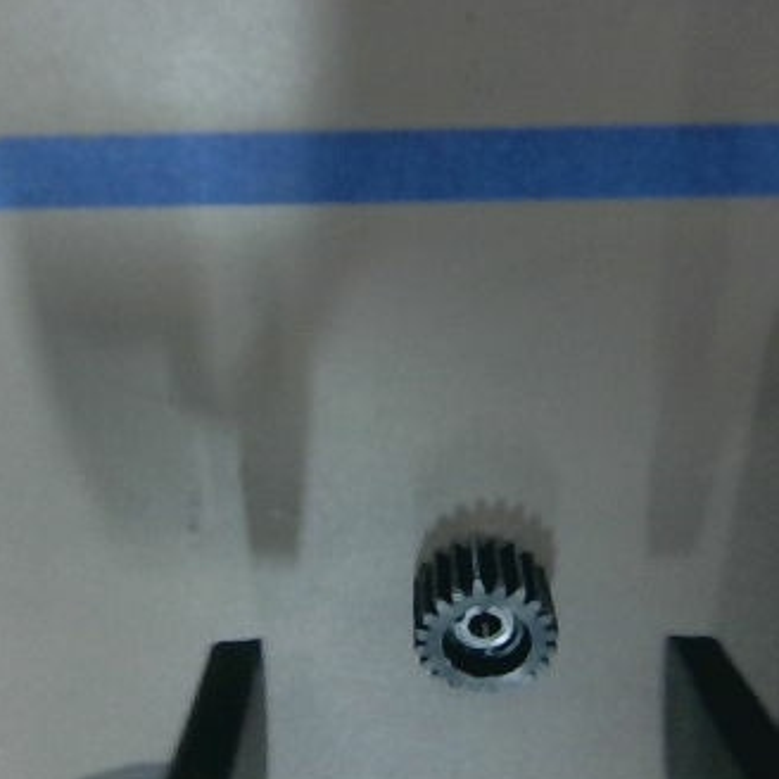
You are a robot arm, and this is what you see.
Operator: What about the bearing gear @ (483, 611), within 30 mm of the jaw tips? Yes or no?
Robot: yes
